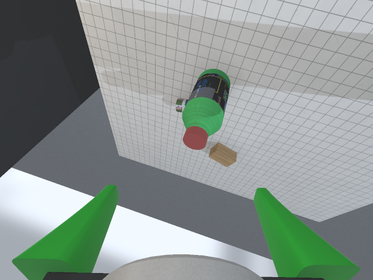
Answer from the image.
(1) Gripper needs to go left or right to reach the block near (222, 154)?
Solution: Right
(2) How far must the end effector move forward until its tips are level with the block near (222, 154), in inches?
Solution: 9.1 in
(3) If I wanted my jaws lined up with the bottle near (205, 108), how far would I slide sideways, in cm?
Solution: Right by 2.3 cm
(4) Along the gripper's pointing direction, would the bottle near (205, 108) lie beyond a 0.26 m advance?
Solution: No
